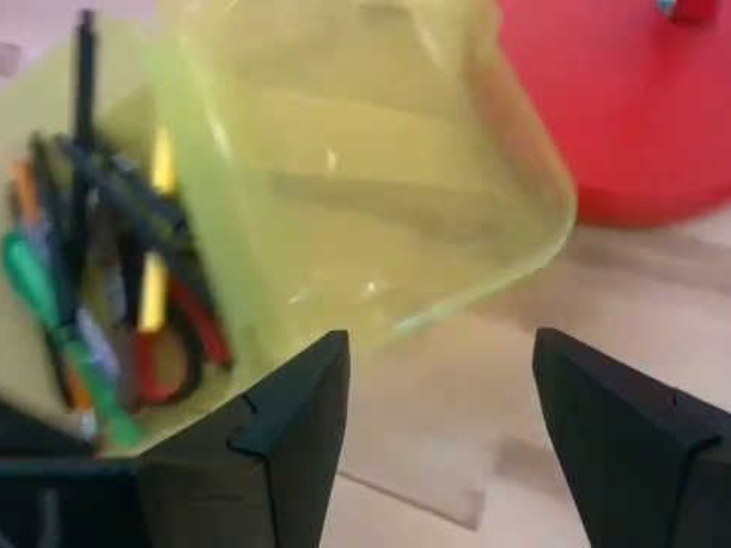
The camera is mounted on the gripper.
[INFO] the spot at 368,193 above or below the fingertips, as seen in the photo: above
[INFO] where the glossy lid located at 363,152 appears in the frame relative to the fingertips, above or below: above
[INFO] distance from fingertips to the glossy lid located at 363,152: 17 cm
